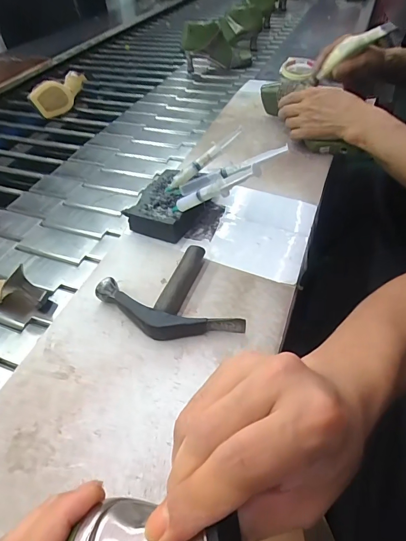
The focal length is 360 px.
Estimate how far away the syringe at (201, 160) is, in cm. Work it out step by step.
Endpoints: (165, 191), (241, 132)
Actual size ≈ 14.1 cm
Apparent size = √((241 − 165)² + (191 − 132)²) = 96 px
Distance = focal length × actual size ÷ apparent size = 360 × 14.1 ÷ 96 = 52.9 cm
